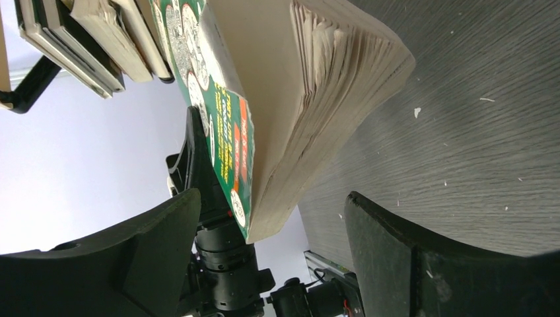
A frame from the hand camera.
**Along the approach direction, how far is the book @ [288, 65] past the fingertips?**
Approximately 0.6 centimetres.

**How far do I need to slide sideways to line up with the book @ [288, 65]?**
0.7 centimetres to the right.

